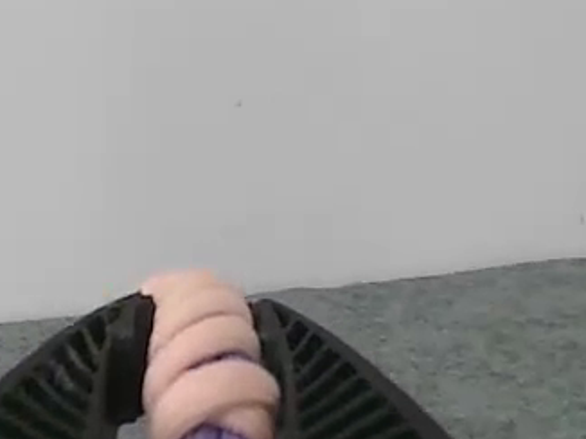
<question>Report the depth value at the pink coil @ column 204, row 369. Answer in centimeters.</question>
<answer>About 10.7 centimeters.</answer>
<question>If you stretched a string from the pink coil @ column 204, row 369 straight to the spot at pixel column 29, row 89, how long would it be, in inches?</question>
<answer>I get 15.5 inches.</answer>
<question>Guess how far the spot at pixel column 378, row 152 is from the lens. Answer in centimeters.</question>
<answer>The depth is 52.3 centimeters.</answer>
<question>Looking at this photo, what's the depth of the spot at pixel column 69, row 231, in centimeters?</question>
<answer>Close to 49.9 centimeters.</answer>
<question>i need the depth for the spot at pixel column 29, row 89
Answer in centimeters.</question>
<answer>Roughly 46.2 centimeters.</answer>
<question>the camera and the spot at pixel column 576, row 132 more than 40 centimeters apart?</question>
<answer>Yes</answer>
